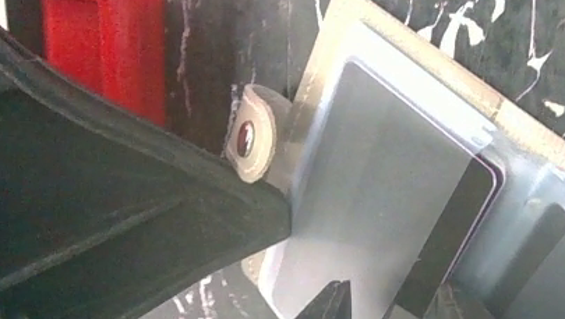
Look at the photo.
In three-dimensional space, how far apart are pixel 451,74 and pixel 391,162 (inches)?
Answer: 1.1 inches
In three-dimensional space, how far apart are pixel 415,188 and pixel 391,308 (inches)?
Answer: 1.3 inches
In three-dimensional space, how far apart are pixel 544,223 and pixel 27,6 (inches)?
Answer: 6.5 inches
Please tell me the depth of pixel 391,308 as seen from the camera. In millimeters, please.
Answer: 157 millimeters
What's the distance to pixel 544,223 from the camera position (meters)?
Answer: 0.123 meters
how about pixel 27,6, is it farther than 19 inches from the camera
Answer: No
